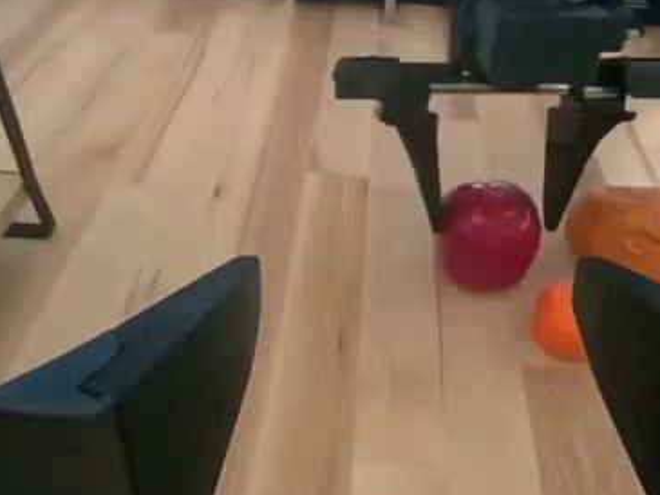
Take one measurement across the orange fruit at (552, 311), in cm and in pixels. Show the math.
Physical span: about 4.0 cm
Opposite edges: (547, 285), (561, 358)
Apparent span = sqrt((561 - 547)^2 + (358 - 285)^2) = 74 px
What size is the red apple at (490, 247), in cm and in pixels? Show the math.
Physical span: about 6.2 cm
Opposite edges: (490, 183), (490, 289)
Apparent span = 289 - 183 = 106 px
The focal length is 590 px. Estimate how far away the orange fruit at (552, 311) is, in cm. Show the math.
Depth = focal length * physical span / apparent span = 590 * 4.0 / 74 = 31.9 cm
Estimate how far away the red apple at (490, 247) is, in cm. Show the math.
Depth = focal length * physical span / apparent span = 590 * 6.2 / 106 = 34.5 cm
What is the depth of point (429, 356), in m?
0.322
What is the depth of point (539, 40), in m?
0.247
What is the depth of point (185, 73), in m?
0.519
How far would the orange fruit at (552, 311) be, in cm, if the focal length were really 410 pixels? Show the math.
Depth = focal length * physical span / apparent span = 410 * 4.0 / 74 = 22.2 cm
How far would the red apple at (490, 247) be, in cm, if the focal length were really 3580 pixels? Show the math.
Depth = focal length * physical span / apparent span = 3580 * 6.2 / 106 = 209.4 cm
